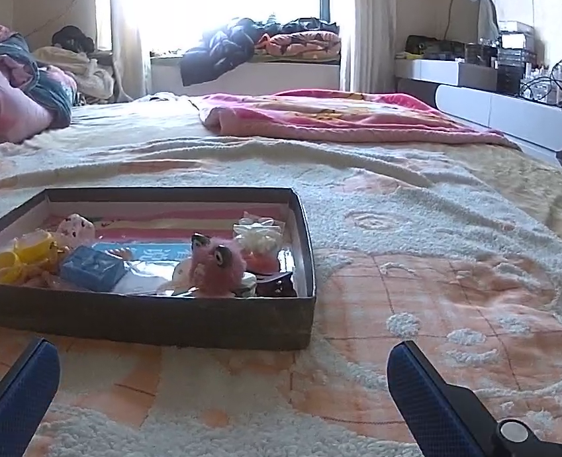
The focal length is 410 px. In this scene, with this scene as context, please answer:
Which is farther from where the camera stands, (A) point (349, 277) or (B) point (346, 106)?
(B) point (346, 106)

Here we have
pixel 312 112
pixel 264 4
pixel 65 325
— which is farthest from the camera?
pixel 264 4

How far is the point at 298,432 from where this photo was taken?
0.186 metres

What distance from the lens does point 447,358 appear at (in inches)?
9.41

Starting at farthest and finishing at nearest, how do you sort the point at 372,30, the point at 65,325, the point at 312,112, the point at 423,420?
the point at 372,30 → the point at 312,112 → the point at 65,325 → the point at 423,420

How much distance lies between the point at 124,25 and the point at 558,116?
2.585 m

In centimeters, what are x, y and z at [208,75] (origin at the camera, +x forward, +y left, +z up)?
(272.6, 49.6, 109.6)

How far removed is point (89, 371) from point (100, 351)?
0.85 inches

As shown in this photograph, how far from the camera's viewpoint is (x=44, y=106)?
111.5 centimetres

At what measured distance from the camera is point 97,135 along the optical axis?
3.284ft

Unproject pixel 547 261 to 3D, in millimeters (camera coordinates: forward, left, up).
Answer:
(357, -281, -33)

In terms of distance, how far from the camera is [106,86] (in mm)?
2214

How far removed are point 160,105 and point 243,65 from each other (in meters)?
1.379

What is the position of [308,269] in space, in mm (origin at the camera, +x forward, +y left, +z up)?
(298, -21, -30)

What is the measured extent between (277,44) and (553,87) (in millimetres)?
1927

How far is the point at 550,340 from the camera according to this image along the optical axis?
0.808 feet

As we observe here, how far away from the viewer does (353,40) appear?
105.04 inches

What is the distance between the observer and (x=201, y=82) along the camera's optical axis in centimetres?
274.4

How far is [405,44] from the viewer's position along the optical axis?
2832 millimetres

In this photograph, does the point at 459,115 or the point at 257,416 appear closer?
the point at 257,416

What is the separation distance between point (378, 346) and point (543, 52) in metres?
2.334

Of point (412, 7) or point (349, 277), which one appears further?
point (412, 7)

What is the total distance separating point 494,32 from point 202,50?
6.763 feet
